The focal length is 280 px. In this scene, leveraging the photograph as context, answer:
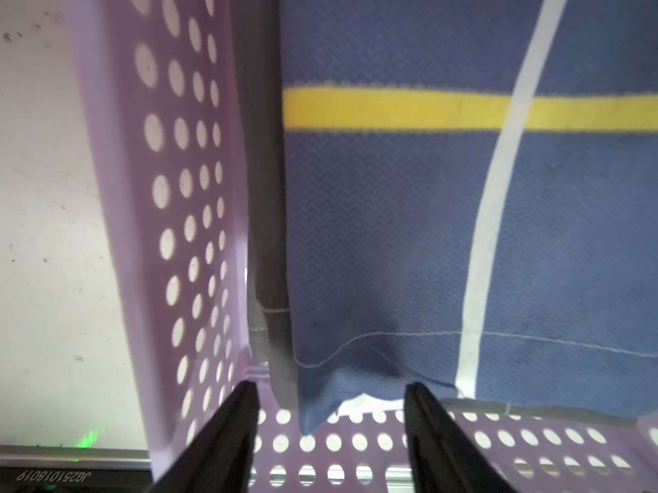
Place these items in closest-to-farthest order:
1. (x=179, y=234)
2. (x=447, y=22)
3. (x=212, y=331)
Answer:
(x=447, y=22)
(x=179, y=234)
(x=212, y=331)

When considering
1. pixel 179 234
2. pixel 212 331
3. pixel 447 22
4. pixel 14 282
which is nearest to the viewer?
pixel 447 22

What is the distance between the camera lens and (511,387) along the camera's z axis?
0.357ft

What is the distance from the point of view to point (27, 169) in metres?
0.135

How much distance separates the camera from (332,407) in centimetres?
11.2

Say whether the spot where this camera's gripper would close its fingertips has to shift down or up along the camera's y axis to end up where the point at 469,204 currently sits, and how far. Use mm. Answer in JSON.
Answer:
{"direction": "up", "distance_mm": 62}

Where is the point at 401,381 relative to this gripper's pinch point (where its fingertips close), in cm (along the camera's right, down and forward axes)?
(2.8, 0.0, 1.3)

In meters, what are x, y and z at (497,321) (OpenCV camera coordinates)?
(0.062, 0.026, 0.102)

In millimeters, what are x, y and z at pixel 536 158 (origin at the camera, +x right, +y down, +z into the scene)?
(62, -25, 82)

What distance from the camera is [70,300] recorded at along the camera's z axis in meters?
0.159

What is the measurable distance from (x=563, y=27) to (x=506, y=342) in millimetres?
94

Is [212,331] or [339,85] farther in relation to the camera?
[212,331]

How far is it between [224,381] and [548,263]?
15.0 centimetres

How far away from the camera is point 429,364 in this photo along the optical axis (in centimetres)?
10.7

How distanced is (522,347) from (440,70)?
0.097m

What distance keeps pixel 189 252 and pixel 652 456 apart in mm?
259

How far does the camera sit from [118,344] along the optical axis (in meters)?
0.170

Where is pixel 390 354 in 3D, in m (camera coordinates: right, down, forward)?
(0.024, 0.039, 0.106)

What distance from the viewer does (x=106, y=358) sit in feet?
0.567

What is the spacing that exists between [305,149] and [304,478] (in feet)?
0.494

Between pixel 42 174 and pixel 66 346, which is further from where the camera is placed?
pixel 66 346

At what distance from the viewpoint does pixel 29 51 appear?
120 mm

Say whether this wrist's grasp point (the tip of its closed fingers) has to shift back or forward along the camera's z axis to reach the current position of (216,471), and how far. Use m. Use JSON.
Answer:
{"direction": "back", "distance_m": 0.029}

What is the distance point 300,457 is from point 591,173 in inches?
6.75

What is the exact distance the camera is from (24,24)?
117mm

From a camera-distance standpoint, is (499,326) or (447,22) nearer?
(447,22)

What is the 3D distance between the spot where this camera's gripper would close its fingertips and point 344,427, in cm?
8.6
